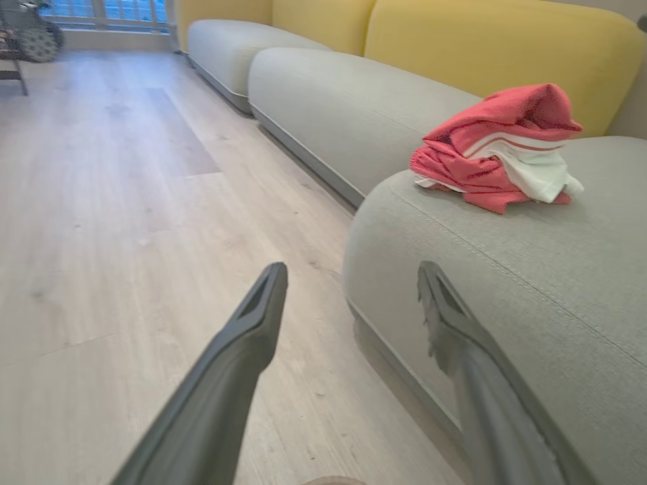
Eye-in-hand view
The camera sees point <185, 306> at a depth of 28.0 inches.
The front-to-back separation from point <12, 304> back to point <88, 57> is 69.1 inches.
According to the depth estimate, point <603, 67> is 32.4 inches from the camera.
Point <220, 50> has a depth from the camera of 68.2 inches.
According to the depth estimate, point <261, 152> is 54.4 inches from the camera.
